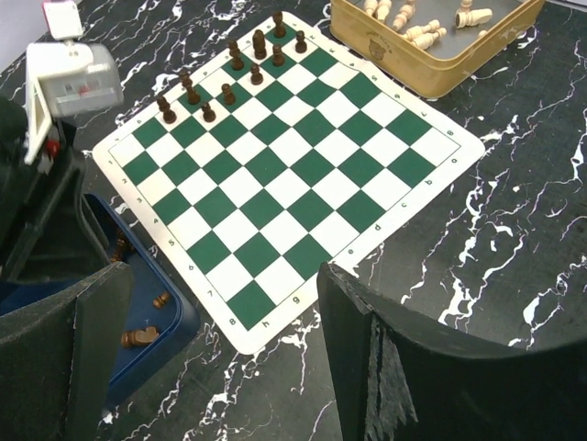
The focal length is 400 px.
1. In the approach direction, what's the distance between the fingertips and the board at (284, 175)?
Around 24.5 centimetres.
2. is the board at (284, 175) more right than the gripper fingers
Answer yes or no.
Yes.
